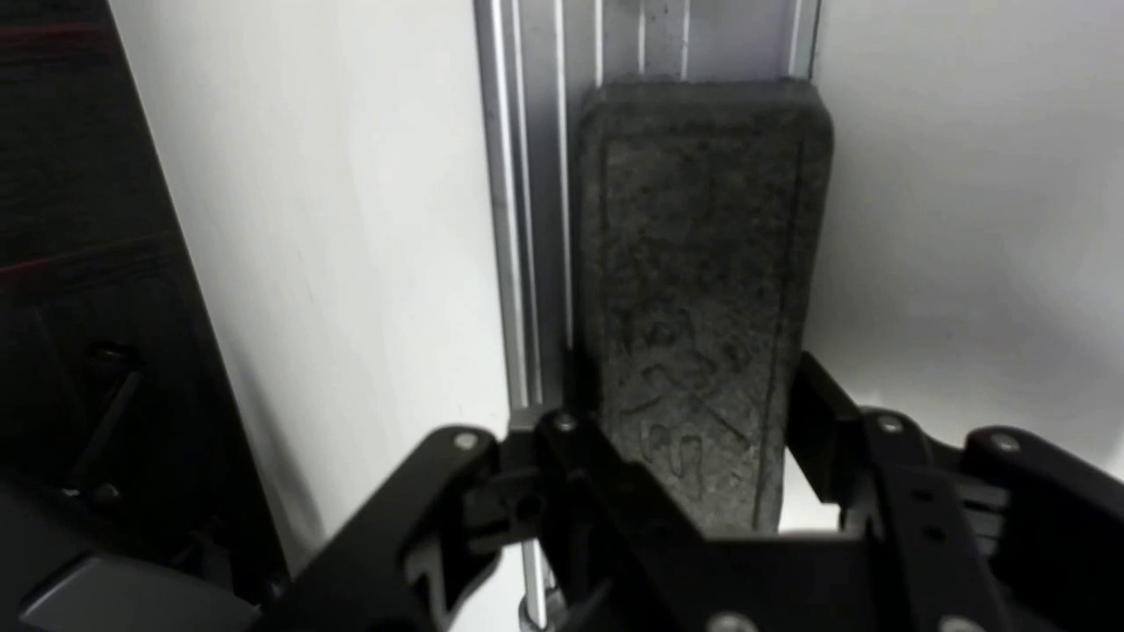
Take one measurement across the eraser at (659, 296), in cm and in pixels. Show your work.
Actual size ≈ 4.8 cm
Endpoints: (578, 286), (803, 315)
Size in pixels = sqrt((803 - 578)^2 + (315 - 286)^2) = 227 px
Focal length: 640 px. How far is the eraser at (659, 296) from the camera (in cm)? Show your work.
Depth = focal length * actual size / size in pixels = 640 * 4.8 / 227 = 13.5 cm
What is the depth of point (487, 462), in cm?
11.4
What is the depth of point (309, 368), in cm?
63.4
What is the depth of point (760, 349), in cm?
14.0
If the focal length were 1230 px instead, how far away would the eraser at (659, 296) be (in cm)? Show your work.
Depth = focal length * actual size / size in pixels = 1230 * 4.8 / 227 = 26.0 cm
